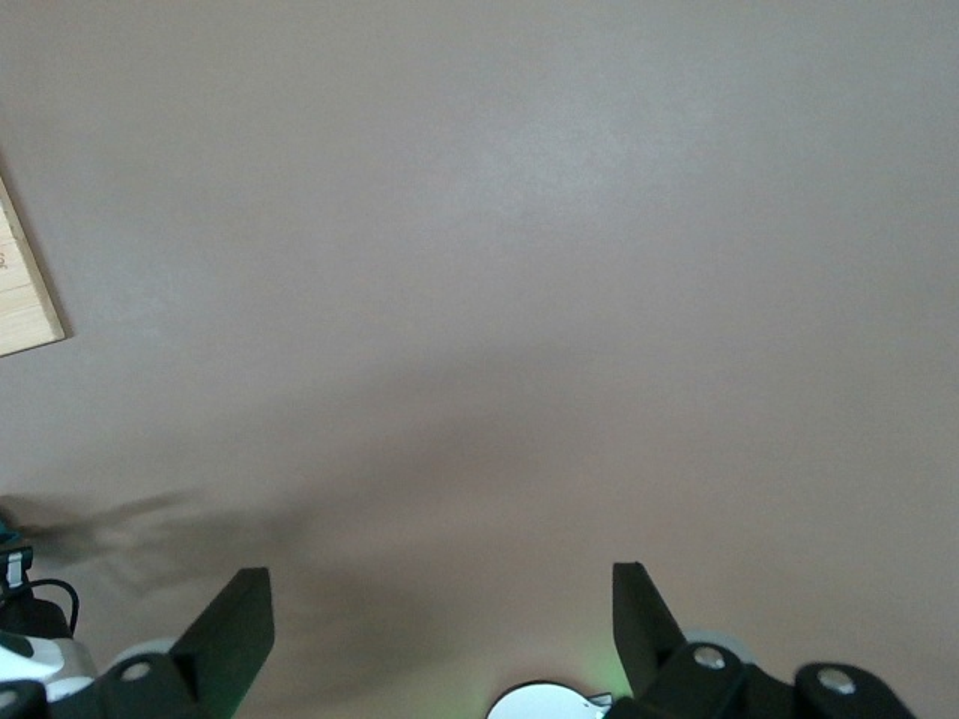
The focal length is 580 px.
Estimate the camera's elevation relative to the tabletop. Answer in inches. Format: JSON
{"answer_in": 24.6}
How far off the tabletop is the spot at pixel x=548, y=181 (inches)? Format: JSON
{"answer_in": 0.0}
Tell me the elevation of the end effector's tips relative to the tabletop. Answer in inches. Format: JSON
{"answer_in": 18.8}
